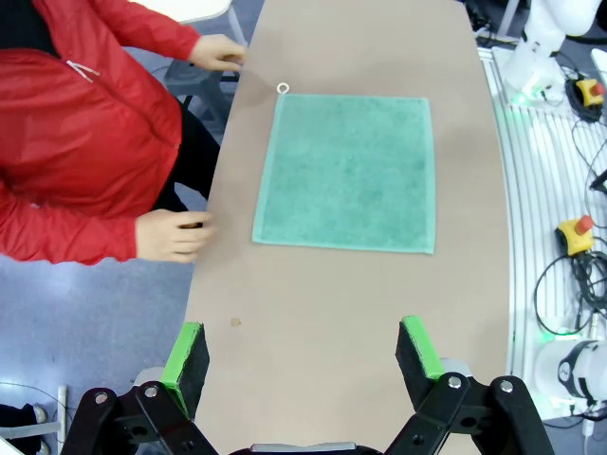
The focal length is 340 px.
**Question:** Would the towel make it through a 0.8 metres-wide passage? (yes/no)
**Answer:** Yes.

